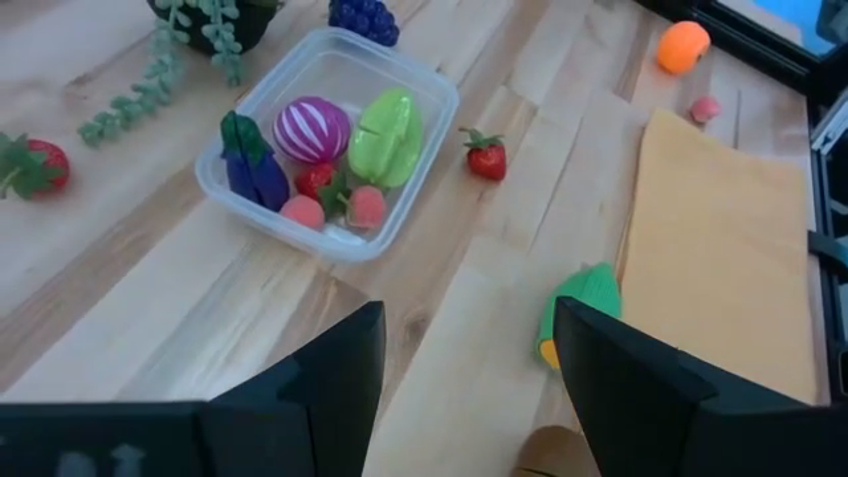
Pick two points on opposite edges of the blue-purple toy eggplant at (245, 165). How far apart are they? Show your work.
Actual size ≈ 2.9 cm
Endpoints: (226, 175), (271, 152)
Apparent size = √((271 - 226)² + (175 - 152)²) = 51 px
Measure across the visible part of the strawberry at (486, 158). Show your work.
Actual size ≈ 3.9 cm
Endpoints: (481, 134), (491, 179)
Apparent size = √((491 - 481)² + (179 - 134)²) = 46 px
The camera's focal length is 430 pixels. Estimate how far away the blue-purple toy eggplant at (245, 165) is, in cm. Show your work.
Distance = focal length × actual size / apparent size = 430 × 2.9 / 51 = 24.5 cm
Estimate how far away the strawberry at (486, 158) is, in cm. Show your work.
Distance = focal length × actual size / apparent size = 430 × 3.9 / 46 = 36.5 cm
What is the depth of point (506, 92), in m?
0.422
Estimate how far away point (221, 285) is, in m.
0.265
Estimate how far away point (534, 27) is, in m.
0.488
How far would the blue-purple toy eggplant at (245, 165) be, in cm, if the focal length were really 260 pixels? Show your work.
Distance = focal length × actual size / apparent size = 260 × 2.9 / 51 = 14.8 cm
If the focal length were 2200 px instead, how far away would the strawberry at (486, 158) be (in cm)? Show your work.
Distance = focal length × actual size / apparent size = 2200 × 3.9 / 46 = 186.5 cm
